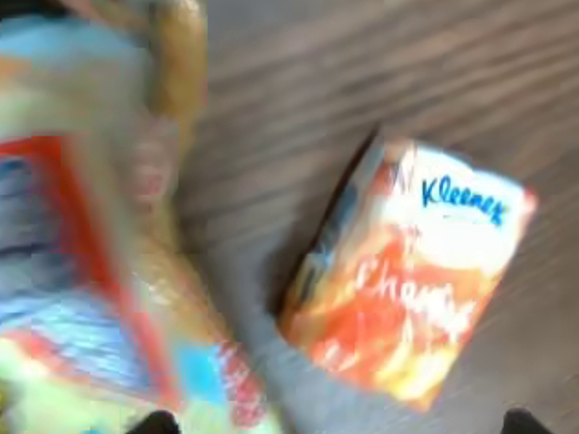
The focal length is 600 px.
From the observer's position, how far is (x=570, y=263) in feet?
0.705

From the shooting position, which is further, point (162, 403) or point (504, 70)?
point (504, 70)

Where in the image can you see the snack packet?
(13, 285)

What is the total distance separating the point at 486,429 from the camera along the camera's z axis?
0.751 ft

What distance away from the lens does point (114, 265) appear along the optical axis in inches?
4.45

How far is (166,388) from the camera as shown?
0.143 meters

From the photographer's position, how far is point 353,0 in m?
0.174

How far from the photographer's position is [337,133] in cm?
18.4

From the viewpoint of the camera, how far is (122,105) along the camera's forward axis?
0.114m

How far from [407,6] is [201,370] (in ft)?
0.392

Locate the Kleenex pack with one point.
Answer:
(408,269)

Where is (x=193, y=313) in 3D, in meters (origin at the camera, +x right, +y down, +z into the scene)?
(-0.019, 0.020, 0.122)

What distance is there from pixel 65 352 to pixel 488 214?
11.8 cm

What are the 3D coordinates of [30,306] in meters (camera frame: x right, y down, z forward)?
(-0.051, 0.018, 0.121)

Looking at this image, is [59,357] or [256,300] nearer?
[59,357]

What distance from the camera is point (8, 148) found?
10.5 centimetres

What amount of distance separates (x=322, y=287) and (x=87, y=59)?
93mm

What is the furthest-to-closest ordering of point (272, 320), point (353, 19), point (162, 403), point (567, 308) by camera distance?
point (567, 308) → point (272, 320) → point (353, 19) → point (162, 403)
